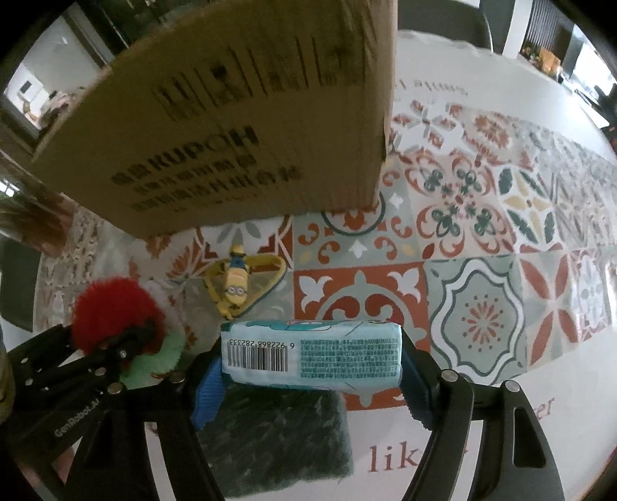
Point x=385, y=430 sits 13.0 cm from the camera.
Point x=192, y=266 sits 18.6 cm from the camera.
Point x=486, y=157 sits 17.4 cm from the camera.
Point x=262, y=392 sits 12.2 cm from the camera.
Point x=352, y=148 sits 10.7 cm from the camera.
